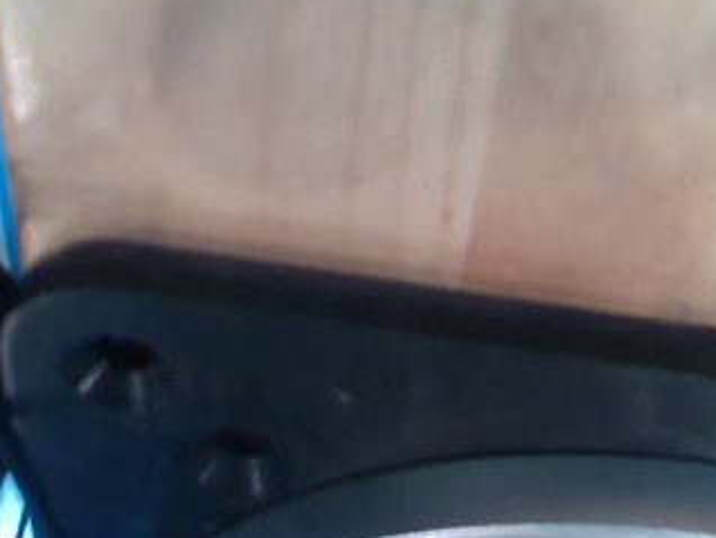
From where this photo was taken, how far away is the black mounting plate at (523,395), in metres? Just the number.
0.128

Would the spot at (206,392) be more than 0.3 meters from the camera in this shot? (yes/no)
no

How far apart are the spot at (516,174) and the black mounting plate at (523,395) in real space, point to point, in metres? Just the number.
0.023

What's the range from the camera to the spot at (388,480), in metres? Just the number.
0.135

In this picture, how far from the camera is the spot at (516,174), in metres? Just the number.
0.116

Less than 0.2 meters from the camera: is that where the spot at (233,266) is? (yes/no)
yes

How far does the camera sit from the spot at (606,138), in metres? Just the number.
0.113

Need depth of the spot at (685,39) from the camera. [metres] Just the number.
0.106

